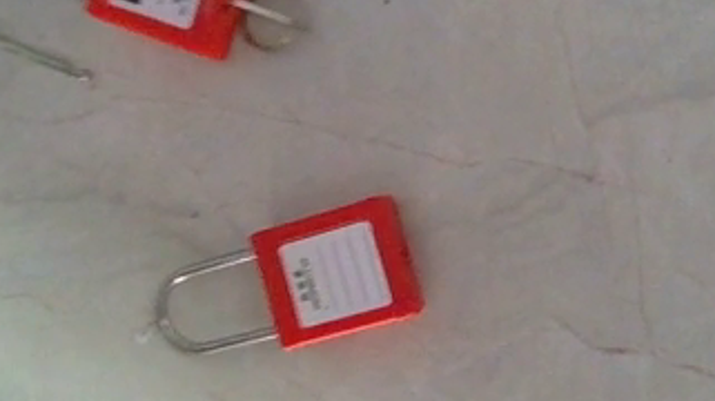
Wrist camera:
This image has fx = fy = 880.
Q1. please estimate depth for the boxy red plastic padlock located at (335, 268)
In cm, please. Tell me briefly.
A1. The camera is separated from the boxy red plastic padlock located at (335, 268) by 27.0 cm.

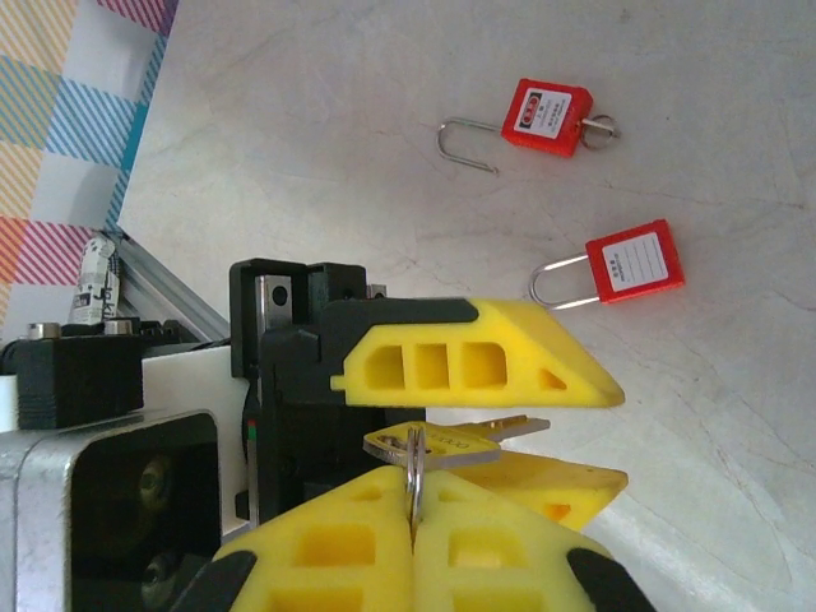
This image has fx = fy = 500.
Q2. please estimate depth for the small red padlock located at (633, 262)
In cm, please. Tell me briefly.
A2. The camera is separated from the small red padlock located at (633, 262) by 28.4 cm.

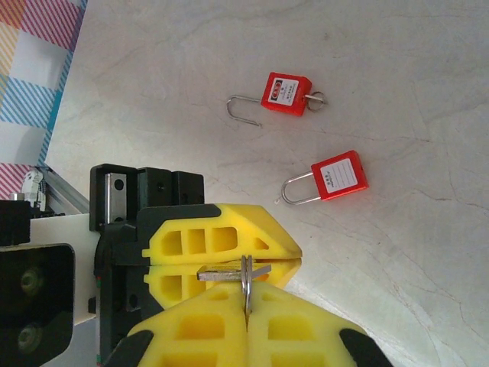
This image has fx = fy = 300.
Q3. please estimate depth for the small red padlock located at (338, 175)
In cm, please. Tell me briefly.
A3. The camera is separated from the small red padlock located at (338, 175) by 29.2 cm.

